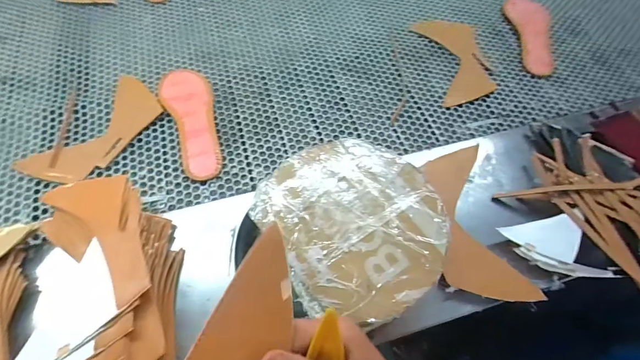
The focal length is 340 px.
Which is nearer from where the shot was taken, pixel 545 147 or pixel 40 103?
pixel 545 147

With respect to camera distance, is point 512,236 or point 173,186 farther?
point 173,186

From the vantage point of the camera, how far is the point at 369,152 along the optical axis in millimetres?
457

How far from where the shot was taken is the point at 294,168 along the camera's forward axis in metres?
0.441

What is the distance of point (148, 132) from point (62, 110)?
0.553ft

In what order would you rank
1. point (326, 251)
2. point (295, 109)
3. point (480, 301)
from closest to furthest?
point (326, 251) → point (480, 301) → point (295, 109)

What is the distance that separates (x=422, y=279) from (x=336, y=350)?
0.597ft

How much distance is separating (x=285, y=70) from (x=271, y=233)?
0.502m

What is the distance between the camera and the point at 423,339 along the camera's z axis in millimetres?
1095

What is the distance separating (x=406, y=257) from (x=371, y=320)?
80 millimetres

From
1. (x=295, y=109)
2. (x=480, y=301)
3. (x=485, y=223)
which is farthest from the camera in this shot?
(x=295, y=109)

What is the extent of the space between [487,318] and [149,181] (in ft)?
2.981

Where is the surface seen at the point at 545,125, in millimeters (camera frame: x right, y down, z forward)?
(367, -88, 555)

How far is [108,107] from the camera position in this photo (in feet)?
2.022

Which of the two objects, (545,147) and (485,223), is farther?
(545,147)

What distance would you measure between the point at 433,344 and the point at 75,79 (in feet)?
3.788

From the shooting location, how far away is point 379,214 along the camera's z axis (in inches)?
16.28

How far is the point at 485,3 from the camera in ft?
2.555

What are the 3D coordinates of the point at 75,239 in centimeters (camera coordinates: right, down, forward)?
(-29.0, 7.0, 40.6)

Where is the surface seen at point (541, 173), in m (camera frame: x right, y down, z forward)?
(0.328, -0.010, 0.506)

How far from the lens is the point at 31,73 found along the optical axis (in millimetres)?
656

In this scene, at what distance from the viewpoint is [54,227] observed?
0.423 meters

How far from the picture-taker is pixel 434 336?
1070 millimetres
